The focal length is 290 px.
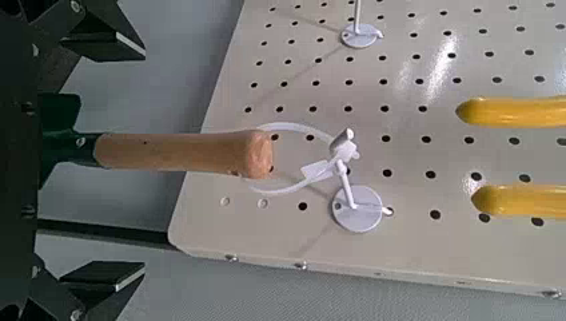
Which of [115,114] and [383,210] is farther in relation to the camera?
[115,114]

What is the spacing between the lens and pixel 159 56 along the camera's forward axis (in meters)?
0.380

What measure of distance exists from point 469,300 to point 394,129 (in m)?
0.127

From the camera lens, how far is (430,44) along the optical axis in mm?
258

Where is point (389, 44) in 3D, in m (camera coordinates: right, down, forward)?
(0.097, -0.109, 0.267)

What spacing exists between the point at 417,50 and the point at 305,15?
0.124 m

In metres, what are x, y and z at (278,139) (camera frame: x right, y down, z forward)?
(-0.005, -0.018, 0.235)

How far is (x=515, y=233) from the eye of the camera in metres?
0.174

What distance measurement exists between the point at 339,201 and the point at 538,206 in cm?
11.2

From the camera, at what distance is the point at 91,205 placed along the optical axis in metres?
0.286

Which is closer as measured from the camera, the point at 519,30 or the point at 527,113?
the point at 527,113

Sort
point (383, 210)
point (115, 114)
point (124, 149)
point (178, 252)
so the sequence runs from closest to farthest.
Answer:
point (124, 149)
point (383, 210)
point (178, 252)
point (115, 114)

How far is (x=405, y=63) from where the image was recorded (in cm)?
25.2

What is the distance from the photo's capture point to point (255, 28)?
0.313 m

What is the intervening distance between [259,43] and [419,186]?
21.1cm

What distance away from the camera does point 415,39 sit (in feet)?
0.867

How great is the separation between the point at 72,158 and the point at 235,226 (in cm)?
10.5

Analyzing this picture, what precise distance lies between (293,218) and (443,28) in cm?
22.5

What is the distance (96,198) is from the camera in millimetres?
289

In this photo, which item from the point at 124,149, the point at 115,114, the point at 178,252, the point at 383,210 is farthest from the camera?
the point at 115,114

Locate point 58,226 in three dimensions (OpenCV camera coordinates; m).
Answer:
(-0.186, 0.053, 0.236)

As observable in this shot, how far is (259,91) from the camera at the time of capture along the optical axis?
0.266 metres
